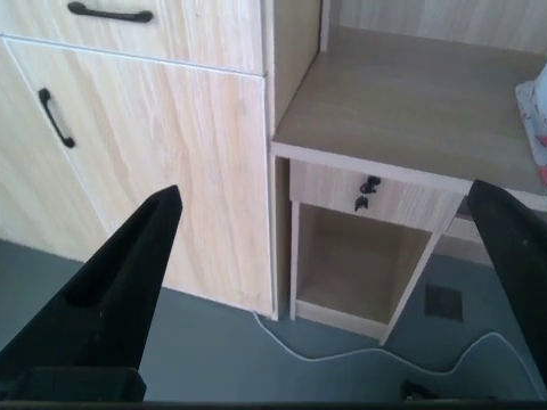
Out of the surface at (235, 243) and the surface at (269, 97), which is closer in?
[a] the surface at (235, 243)
[b] the surface at (269, 97)
b

Estimate depth: the surface at (40, 74).
[a] 25 inches
[b] 17 inches
[c] 11 inches
a

What is the distance between the camera and the surface at (378, 306)?
[a] 195 inches
[b] 115 inches
[c] 68 inches
[d] 40 inches
d

In terms of distance from the camera, does the surface at (56, 216) exceed the surface at (0, 125)?
[a] No
[b] Yes
b

How far apart, point to point, are the surface at (235, 243) and the surface at (56, 216)?
[a] 20 inches
[b] 11 inches
a

How far is the surface at (312, 49) from where the picture was taken?
[a] 29 inches
[b] 46 inches
[c] 111 inches
[d] 71 inches
a

The surface at (40, 74) is how far from the surface at (378, 306)?
[a] 24 inches
[b] 37 inches
b

